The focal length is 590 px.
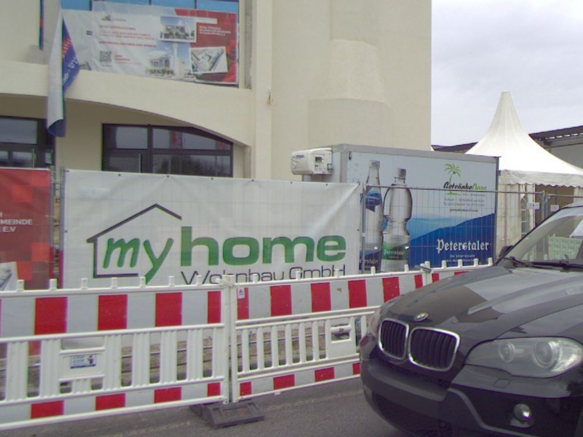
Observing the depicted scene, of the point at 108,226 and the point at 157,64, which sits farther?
the point at 157,64

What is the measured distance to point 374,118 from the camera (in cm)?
1575

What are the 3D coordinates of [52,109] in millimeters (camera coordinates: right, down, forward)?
(-4711, -2116, 12545)

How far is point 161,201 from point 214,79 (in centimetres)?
910

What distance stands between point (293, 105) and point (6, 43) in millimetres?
6621

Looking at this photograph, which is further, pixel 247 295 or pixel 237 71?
pixel 237 71

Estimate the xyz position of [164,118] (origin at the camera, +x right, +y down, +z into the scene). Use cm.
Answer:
(-306, -236, 1494)

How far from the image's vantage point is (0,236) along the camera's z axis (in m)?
5.90

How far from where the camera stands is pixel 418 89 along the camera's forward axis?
17.3 meters

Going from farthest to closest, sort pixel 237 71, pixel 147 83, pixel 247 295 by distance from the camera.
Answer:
pixel 237 71 > pixel 147 83 > pixel 247 295

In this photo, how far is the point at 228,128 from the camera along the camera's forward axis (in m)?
14.4

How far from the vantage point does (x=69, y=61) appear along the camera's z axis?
42.5ft

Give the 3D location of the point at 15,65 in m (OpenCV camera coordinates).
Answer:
(-5.43, -2.94, 12.59)

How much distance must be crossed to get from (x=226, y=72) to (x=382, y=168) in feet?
23.5

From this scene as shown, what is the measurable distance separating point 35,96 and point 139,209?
9.29 meters

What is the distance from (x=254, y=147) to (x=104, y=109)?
144 inches

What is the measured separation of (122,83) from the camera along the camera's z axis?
13.4 m

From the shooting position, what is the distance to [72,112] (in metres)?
14.6

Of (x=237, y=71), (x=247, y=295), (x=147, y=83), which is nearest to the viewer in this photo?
(x=247, y=295)

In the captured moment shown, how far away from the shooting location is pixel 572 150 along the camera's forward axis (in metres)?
22.8

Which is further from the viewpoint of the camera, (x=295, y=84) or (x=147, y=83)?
(x=295, y=84)

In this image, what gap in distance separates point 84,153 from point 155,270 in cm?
916

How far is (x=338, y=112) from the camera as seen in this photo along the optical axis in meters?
15.4
